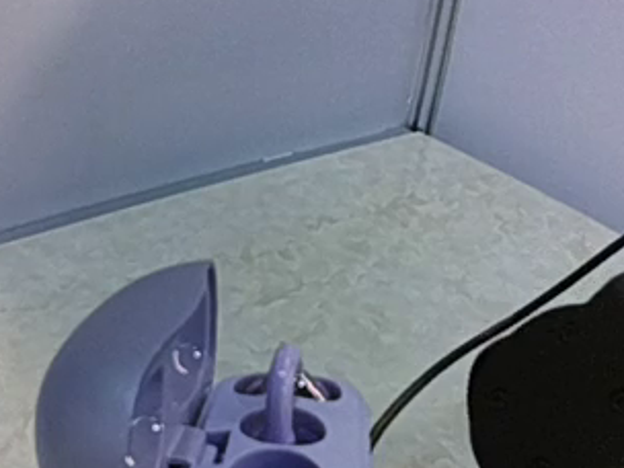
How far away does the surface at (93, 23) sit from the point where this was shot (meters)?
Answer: 0.580 meters from the camera.
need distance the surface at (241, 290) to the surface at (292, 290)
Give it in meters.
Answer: It comes to 0.043 meters.
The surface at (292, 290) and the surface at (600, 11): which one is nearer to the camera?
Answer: The surface at (292, 290) is closer to the camera.
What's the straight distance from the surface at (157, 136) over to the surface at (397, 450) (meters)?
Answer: That's roughly 0.408 meters.
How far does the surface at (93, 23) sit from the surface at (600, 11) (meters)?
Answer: They're about 0.597 meters apart.
